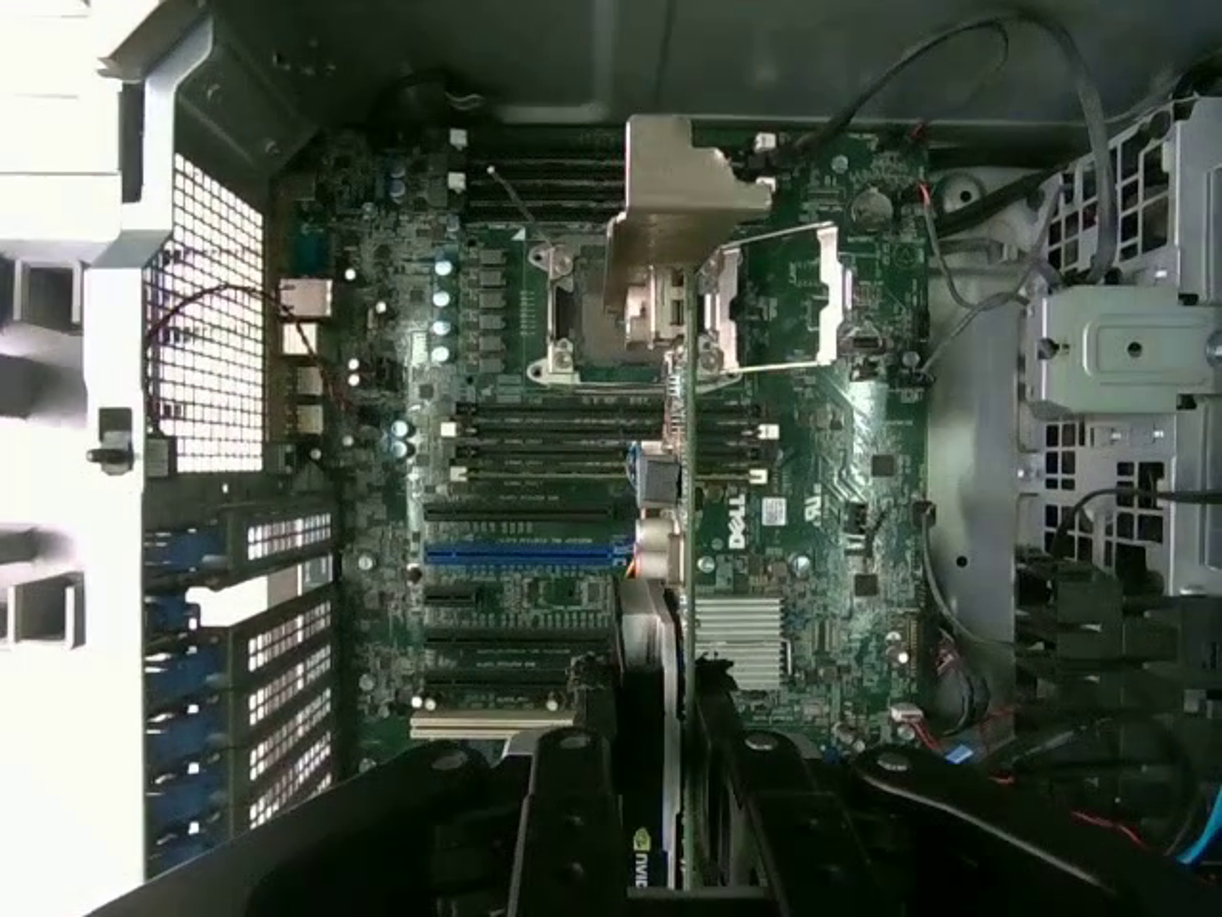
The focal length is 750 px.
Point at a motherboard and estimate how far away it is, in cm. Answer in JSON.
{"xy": [493, 402], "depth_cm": 36.5}
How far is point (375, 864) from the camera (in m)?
0.087
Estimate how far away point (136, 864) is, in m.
0.216
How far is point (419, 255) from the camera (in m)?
0.365
